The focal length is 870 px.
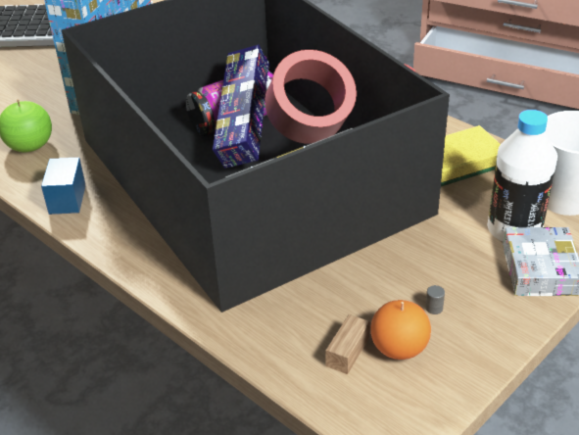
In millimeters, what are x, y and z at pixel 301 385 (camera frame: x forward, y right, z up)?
(866, 12, -167)

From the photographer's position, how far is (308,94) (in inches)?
48.52

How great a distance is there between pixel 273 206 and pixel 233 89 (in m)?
0.30

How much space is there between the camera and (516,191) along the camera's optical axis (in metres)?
0.97

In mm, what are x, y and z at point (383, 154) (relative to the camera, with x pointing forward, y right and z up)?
(950, 102, 69)

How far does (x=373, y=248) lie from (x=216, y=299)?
0.20 meters

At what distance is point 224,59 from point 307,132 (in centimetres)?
28.7

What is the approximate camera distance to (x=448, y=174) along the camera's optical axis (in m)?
1.10

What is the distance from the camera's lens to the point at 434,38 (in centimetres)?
259.1

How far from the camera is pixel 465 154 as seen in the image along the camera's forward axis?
1.11 metres

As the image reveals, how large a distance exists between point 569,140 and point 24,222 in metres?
0.69

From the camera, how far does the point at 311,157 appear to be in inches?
35.14

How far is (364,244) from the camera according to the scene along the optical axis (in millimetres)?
1018

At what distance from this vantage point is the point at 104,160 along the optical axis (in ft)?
3.80

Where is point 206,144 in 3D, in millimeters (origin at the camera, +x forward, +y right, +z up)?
(1191, -114, 100)

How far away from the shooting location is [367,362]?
885 millimetres
